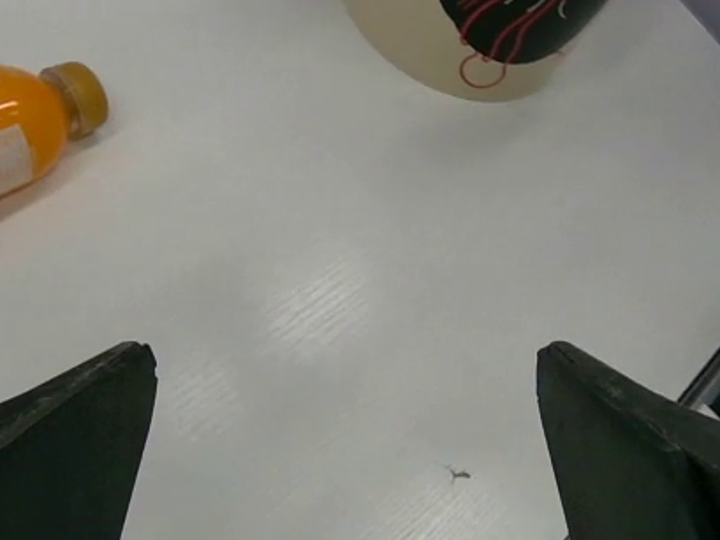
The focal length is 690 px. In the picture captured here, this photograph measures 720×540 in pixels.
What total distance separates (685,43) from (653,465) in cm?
69.4

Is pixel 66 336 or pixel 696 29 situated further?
pixel 696 29

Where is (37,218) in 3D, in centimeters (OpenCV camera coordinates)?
(-18.0, -2.9, 38.6)

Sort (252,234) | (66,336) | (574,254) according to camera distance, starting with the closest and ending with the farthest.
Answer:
1. (66,336)
2. (252,234)
3. (574,254)

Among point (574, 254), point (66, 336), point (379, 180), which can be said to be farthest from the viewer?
point (574, 254)

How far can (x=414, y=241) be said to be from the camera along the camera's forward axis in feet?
1.519

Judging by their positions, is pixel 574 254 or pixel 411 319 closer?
pixel 411 319

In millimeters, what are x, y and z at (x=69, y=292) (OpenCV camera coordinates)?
(-157, 12, 375)

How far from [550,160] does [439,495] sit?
10.95 inches

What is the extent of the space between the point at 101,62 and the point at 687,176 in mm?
473

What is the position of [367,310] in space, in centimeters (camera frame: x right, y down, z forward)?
(0.5, 2.5, 42.9)

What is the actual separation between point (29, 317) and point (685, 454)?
353 mm

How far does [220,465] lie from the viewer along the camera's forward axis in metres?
0.363

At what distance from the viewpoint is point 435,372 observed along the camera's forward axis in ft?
1.404

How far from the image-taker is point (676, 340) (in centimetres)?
50.6

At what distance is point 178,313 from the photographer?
1.279 feet

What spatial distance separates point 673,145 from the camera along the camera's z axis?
597mm

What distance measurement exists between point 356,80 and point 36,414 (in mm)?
439

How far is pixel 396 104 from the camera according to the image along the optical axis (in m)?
0.510

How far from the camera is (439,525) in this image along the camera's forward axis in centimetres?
38.9

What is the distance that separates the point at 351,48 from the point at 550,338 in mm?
259

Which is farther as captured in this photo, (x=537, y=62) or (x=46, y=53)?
(x=537, y=62)

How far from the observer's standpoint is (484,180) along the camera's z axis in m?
0.507
